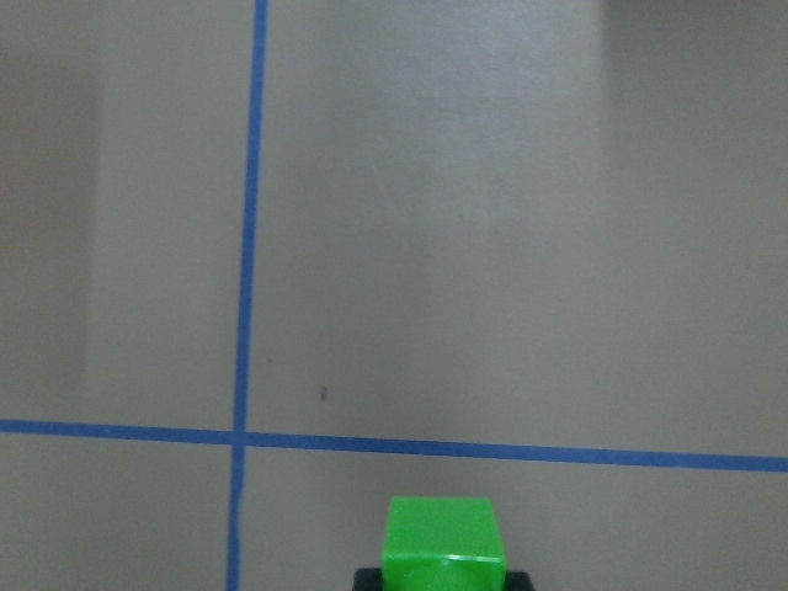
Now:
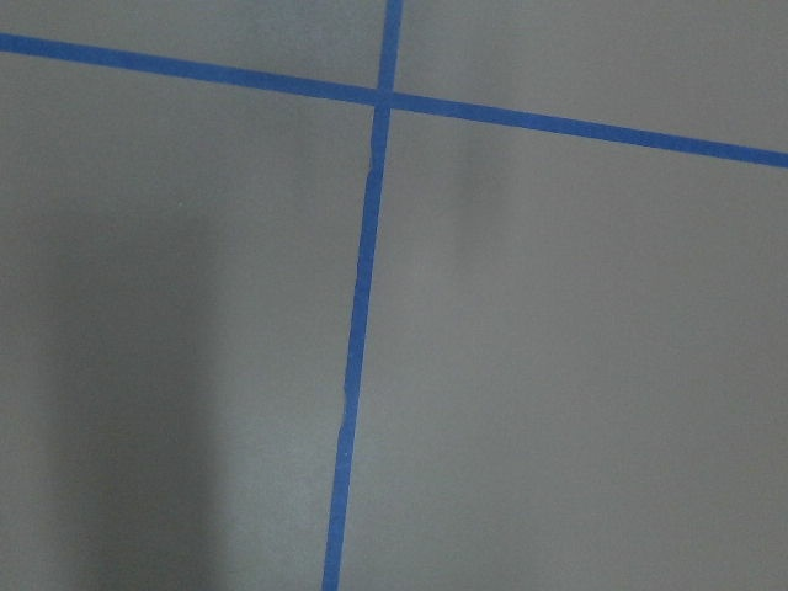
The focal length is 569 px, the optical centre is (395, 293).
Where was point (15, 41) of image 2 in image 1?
[507, 449]
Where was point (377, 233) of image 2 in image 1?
out of view
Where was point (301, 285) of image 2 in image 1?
out of view
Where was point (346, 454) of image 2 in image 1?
out of view
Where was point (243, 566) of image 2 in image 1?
out of view
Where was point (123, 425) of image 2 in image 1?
out of view
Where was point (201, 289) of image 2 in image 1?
out of view
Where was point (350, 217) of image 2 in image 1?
out of view
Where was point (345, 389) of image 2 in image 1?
out of view
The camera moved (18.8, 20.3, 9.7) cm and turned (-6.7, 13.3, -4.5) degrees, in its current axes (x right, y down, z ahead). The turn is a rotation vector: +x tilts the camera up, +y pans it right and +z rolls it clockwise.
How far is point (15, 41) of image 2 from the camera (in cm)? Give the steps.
Match in image 1: (507, 449)
Lens distortion: small
With the camera's turn undone = (507, 449) rotated by (6.7, -13.3, 4.5) degrees = (363, 380)
Shift in x = 363 − 15 = 348 px
Pixels from centre = 363 − 395 = -32 px
Depth = (focal length × move right − pixels from centre × move ahead) / shift = (569 × 18.8 − (-32) × 9.7) / 348 = (10697.2 − (-310.4)) / 348 = 11007.6 / 348 = 31.6 cm
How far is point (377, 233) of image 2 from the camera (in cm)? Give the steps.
Match in image 1: out of view, so can't triangulate
Estimated depth ≈ 34.9 cm
